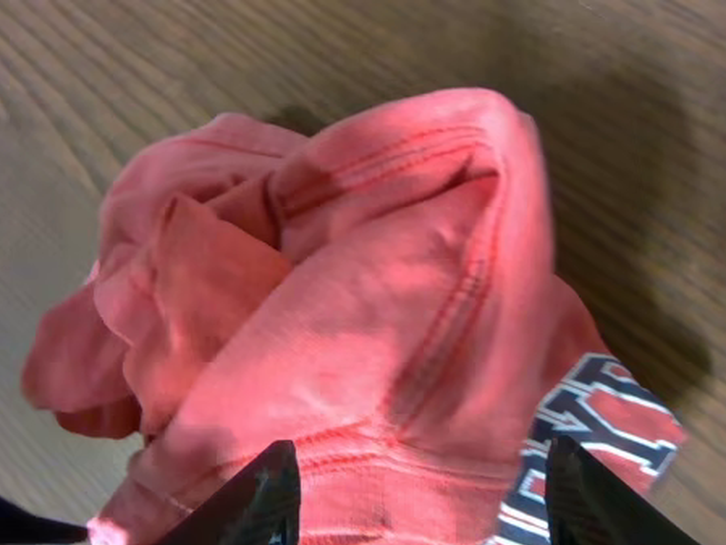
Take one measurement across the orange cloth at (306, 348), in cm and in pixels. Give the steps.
Real span ≈ 17.0 cm
Edges: (22, 380), (590, 318)
Span in pixels = √((590 - 22)² + (380 - 318)²) = 571 px
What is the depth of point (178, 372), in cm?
12.6
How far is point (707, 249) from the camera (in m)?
0.181
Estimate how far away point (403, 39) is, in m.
0.212
